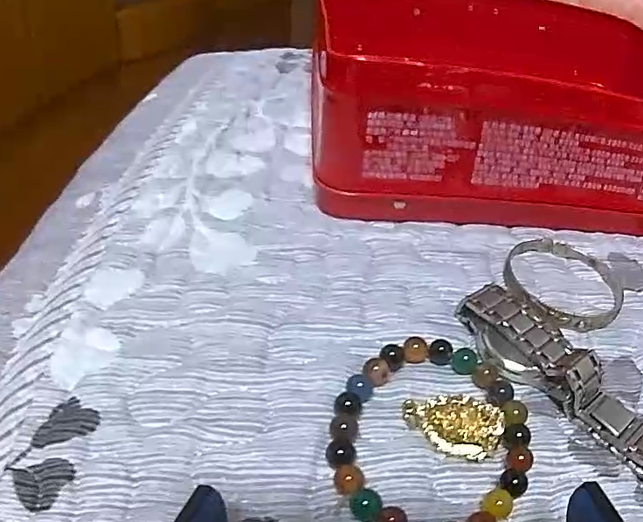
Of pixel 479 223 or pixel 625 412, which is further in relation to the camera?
pixel 479 223

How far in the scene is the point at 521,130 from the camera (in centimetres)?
19.3

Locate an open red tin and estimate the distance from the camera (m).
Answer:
(537, 137), 0.194 m

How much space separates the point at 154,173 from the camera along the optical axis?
24.7 cm

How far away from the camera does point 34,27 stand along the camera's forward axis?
1.286 meters

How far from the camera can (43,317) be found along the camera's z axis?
17.3cm

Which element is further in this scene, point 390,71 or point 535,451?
point 390,71

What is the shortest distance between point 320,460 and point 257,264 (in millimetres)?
83

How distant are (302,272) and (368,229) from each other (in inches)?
1.49

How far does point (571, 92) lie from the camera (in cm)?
18.2

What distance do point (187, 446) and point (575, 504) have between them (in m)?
0.100

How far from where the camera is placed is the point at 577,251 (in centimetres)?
20.8

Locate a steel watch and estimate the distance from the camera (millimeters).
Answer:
(572, 381), 144 millimeters

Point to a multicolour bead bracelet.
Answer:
(432, 443)

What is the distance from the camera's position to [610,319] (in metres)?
0.179

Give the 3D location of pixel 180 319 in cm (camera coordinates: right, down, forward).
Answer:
(-4.7, 1.8, 17.4)

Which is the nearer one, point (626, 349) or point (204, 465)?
point (204, 465)

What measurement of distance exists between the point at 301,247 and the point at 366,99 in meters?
0.060

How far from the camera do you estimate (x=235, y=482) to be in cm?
12.9

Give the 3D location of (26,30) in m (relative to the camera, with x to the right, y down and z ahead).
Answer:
(-0.852, -0.684, 1.267)

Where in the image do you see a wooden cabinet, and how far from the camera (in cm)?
[48, 6], 130.5 cm
